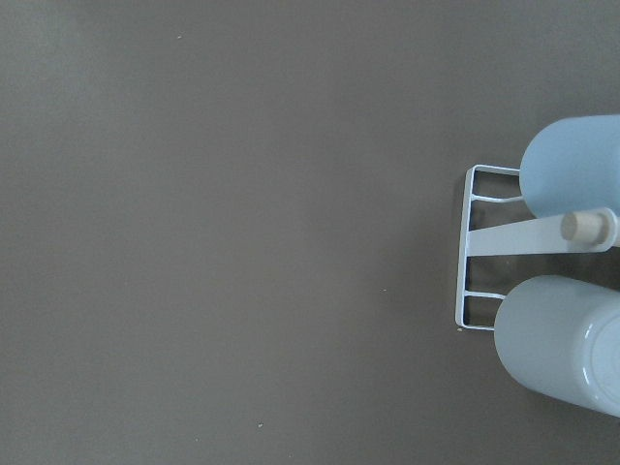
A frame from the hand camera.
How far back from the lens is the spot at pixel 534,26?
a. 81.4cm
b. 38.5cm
b
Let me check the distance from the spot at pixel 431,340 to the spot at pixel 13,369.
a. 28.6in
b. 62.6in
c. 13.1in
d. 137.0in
c
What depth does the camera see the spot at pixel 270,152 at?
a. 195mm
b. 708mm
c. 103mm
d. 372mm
d
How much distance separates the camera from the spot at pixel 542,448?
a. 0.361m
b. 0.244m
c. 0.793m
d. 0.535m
a
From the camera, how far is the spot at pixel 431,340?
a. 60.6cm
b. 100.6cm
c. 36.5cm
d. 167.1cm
c
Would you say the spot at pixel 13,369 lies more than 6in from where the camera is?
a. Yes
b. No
a
